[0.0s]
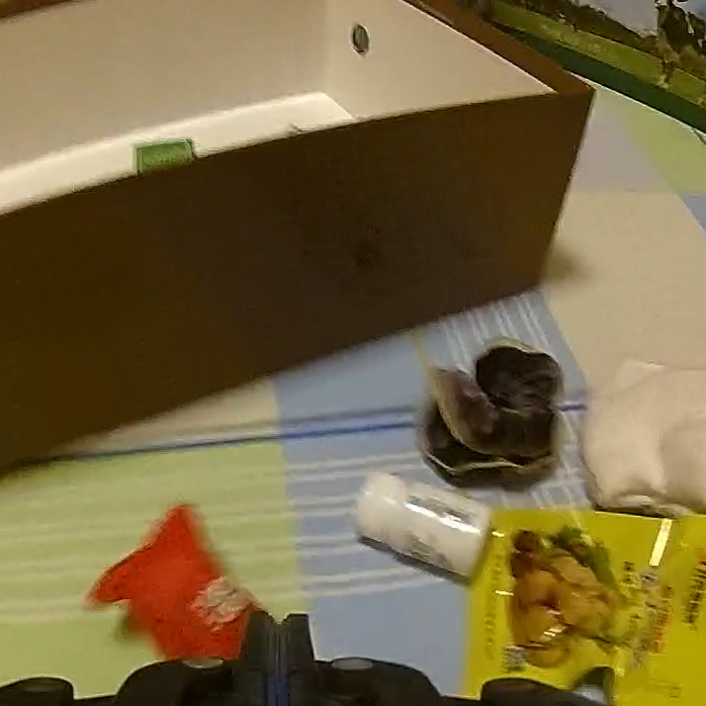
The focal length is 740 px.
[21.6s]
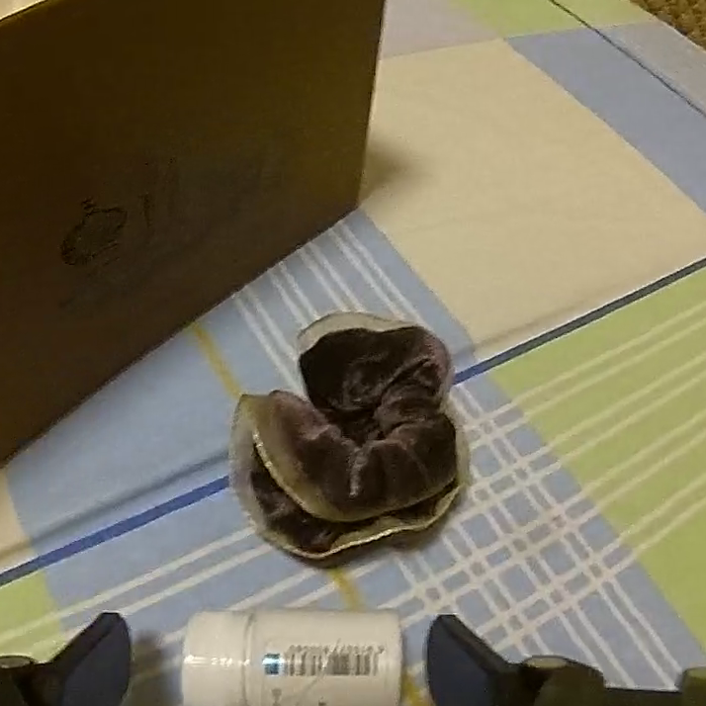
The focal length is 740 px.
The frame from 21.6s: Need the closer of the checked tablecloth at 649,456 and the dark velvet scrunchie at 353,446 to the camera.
The dark velvet scrunchie
